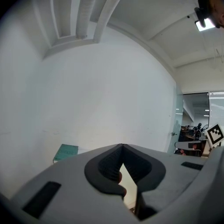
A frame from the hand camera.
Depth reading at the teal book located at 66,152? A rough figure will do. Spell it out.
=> Four hundred sixty-five millimetres
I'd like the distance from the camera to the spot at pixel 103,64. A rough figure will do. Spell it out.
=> Six hundred seventy-three millimetres
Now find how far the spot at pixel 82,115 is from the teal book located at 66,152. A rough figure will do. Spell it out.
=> Three hundred sixty millimetres
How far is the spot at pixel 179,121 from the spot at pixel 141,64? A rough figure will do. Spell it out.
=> One thousand nine hundred eighty-three millimetres
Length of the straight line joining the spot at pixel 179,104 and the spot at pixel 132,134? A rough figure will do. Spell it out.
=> One thousand eight hundred fifty-five millimetres
